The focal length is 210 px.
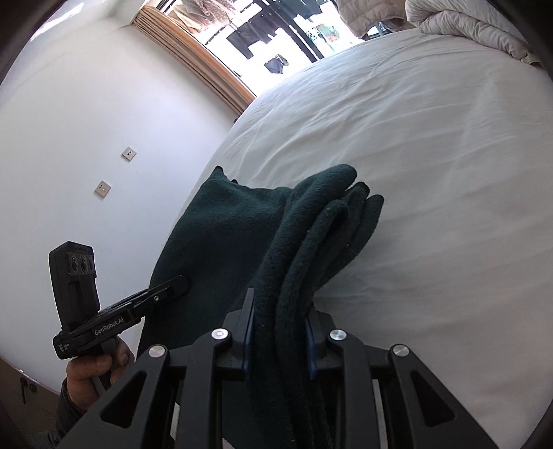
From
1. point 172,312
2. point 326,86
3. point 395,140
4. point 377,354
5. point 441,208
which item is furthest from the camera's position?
point 326,86

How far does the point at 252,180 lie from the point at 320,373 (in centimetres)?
42.9

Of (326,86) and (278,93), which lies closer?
(326,86)

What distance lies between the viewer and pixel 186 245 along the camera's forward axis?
225 millimetres

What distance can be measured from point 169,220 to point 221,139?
1.058m

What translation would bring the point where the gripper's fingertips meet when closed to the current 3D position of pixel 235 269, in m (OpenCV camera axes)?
(-0.042, -0.008, 0.071)

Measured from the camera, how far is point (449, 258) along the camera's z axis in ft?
0.452

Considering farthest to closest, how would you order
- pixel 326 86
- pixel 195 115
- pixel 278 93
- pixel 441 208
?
pixel 195 115
pixel 278 93
pixel 326 86
pixel 441 208

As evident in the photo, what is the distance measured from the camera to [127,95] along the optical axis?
1.104 metres

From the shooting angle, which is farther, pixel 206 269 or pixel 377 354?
pixel 206 269

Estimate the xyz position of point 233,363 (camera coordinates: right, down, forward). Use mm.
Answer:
(-16, 45, 66)

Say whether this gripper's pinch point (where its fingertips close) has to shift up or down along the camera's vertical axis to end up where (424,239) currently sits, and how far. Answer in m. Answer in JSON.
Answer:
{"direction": "up", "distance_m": 0.037}

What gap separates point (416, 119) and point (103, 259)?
146.2 cm

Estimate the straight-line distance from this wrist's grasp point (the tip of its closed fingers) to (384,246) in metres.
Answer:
0.123

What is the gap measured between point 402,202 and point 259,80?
11.956ft

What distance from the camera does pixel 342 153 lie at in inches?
12.05

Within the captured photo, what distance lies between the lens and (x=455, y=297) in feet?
0.392

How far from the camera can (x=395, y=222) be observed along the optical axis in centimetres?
19.3

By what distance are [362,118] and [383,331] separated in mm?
357

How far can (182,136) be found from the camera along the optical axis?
1553 millimetres

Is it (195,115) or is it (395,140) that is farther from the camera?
(195,115)

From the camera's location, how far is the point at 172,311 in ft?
0.689

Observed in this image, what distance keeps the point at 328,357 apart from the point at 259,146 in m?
0.557

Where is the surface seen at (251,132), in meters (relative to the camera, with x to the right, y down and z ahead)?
(-0.093, -0.373, 0.672)

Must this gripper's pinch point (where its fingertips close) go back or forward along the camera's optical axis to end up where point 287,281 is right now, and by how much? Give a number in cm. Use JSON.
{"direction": "back", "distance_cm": 3.4}

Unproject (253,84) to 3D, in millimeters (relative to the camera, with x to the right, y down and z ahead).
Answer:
(-379, -2437, 2684)

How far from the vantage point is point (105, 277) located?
0.931m
